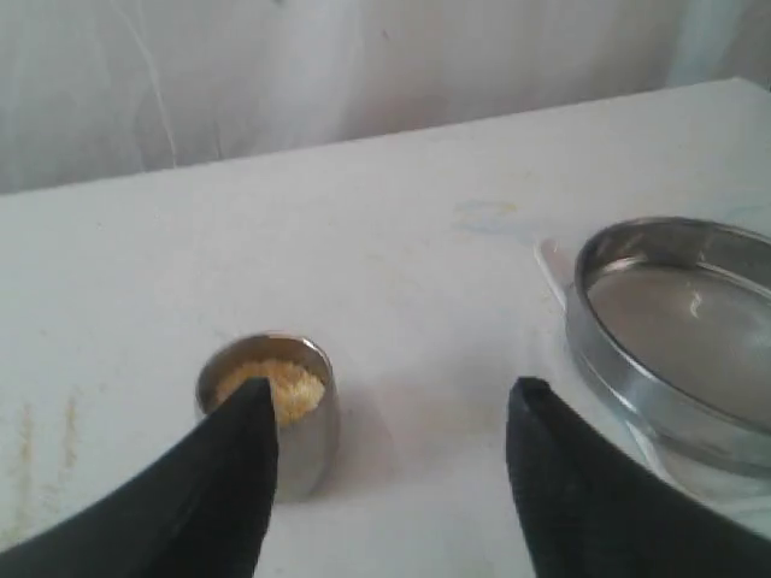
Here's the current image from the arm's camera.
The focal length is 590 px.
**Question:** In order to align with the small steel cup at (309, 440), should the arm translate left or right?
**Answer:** Left.

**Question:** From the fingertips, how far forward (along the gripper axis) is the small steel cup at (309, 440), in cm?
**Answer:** About 13.5 cm.

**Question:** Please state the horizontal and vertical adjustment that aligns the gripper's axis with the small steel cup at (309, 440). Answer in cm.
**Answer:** Left by 3.7 cm, down by 10.7 cm.

